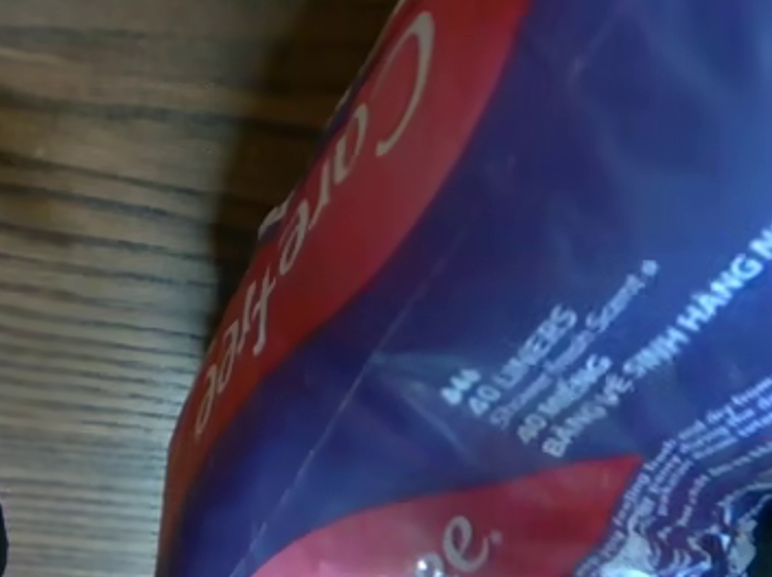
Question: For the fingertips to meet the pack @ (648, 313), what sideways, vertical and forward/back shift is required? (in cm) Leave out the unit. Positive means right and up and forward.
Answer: (2.5, 4.3, -1.8)

